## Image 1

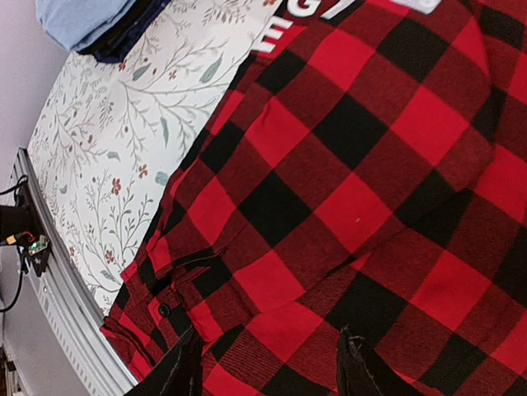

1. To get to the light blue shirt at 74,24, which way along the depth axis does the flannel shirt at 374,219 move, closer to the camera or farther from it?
farther
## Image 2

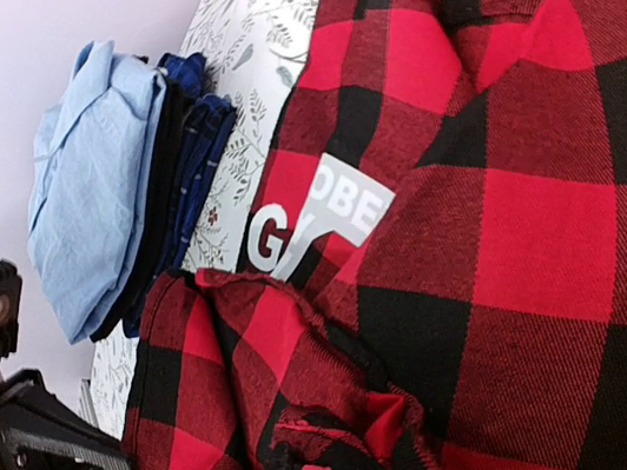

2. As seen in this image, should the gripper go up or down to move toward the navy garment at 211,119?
up
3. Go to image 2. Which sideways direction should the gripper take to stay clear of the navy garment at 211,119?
right
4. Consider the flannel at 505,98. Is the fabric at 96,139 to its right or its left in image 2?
left
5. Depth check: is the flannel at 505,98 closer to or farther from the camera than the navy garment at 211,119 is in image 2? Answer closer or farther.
closer
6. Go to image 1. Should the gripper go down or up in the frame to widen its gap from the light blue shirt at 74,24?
down
